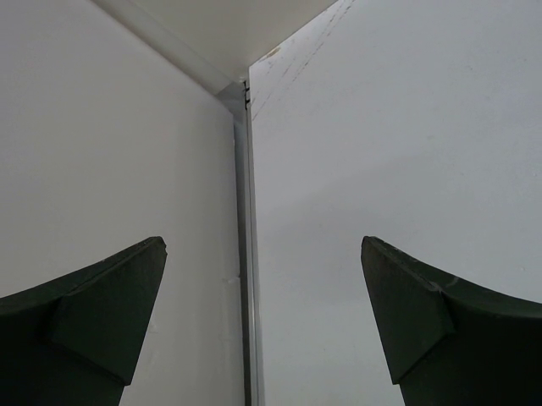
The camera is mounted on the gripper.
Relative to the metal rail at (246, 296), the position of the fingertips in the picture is higher.
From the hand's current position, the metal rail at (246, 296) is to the left.
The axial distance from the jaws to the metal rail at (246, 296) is 13.1 centimeters.
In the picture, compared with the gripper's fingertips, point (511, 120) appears higher.
